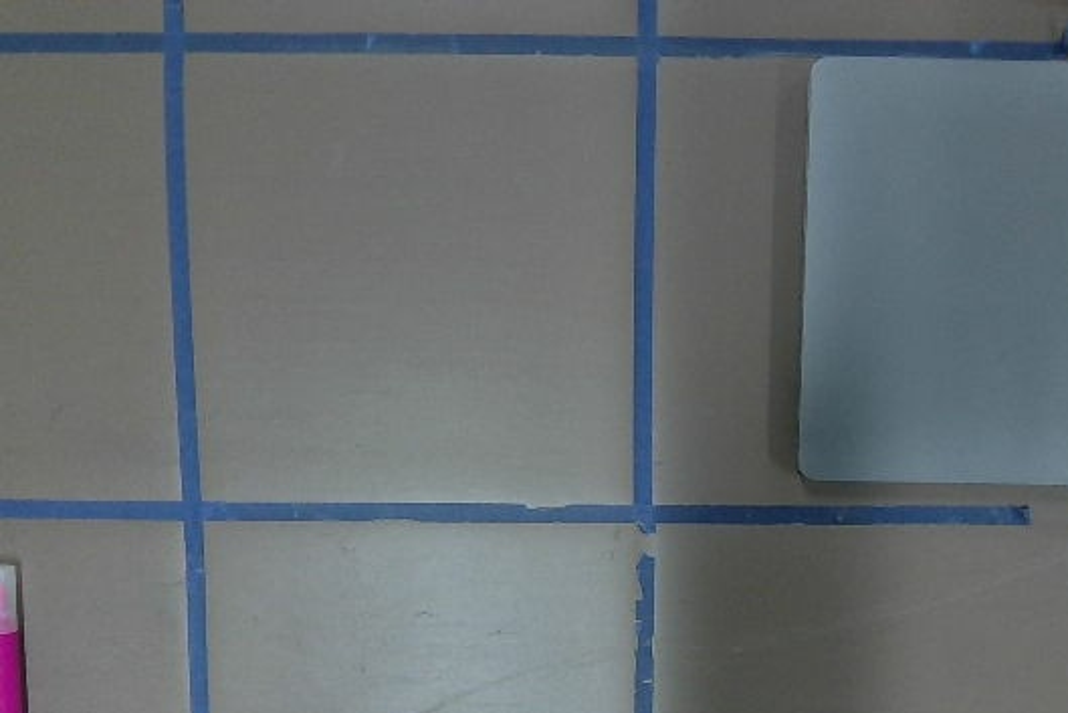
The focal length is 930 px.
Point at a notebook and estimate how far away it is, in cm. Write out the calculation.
Pixel: (1052, 281)
Edge pixels: (1044, 485), (1051, 63)
Apparent size = √((1051 − 1044)² + (485 − 63)²) = 422 px
Actual size ≈ 21.2 cm
Depth = focal length × actual size ÷ apparent size = 930 × 21.2 ÷ 422 = 46.7 cm
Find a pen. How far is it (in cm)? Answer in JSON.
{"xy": [11, 685], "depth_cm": 49.3}
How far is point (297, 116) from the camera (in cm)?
46.9
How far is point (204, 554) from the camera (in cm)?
49.4
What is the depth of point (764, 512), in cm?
49.4
